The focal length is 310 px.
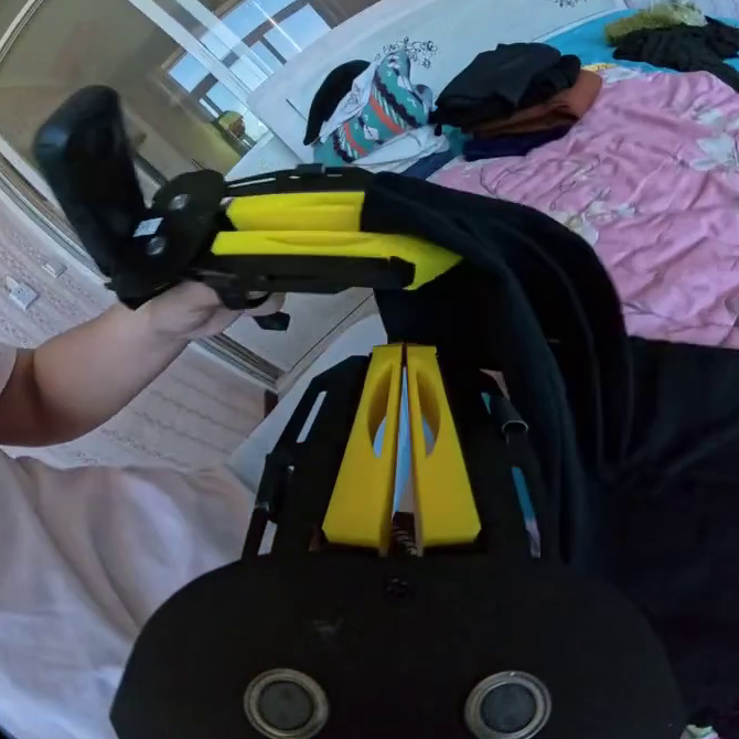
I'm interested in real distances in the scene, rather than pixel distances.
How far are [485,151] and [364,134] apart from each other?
295mm

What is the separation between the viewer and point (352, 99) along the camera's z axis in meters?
0.585

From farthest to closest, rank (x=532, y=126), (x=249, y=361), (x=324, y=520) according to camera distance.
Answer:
(x=249, y=361) → (x=532, y=126) → (x=324, y=520)

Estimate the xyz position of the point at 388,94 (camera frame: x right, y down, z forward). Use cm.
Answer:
(2.7, -61.2, 52.5)

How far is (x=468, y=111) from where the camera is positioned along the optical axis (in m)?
0.491

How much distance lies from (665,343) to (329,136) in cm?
85.5

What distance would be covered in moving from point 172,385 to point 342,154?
1258 mm

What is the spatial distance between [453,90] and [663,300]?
622 mm

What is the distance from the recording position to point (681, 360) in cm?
19.0

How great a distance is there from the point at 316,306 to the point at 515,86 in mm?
1487

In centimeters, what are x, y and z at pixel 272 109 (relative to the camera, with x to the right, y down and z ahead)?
(-40.3, -98.2, 91.0)

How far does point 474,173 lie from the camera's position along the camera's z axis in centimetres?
55.6

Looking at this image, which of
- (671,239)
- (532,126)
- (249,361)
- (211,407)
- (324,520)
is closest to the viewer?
(324,520)

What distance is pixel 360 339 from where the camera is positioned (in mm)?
527

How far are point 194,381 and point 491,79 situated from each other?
1684 millimetres

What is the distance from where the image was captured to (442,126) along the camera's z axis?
24.34 inches

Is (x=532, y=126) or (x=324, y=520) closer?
(x=324, y=520)

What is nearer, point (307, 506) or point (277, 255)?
point (307, 506)

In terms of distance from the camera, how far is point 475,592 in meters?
0.044

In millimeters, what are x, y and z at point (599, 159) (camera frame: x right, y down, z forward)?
(382, -352, 352)

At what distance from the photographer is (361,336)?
0.529 m

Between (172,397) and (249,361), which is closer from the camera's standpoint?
(172,397)

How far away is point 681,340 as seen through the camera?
20.1 centimetres
